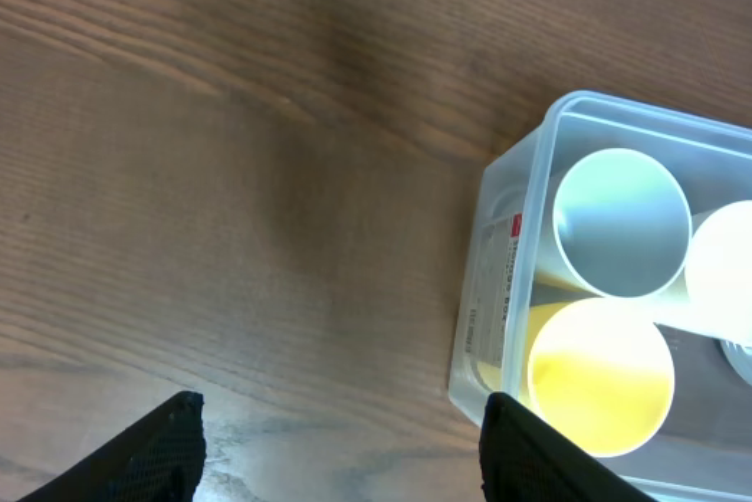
- The cup at (614,235) sits on which side of the fingers, left or right?
A. right
B. left
- A
- How far must the arm move sideways so the gripper is aligned with the container at (713,462)?
A. 26.5 centimeters to the right
B. 26.5 centimeters to the left
- A
- How far forward, along the gripper's axis, is the cup at (614,235) from the tips of the jaws?
A. 16.5 centimeters
B. 11.2 centimeters
- A
- what's the forward distance to the container at (713,462) from the fingertips along the tool axis
A. 4.2 centimeters
B. 29.9 centimeters
C. 8.1 centimeters
D. 15.5 centimeters
- D
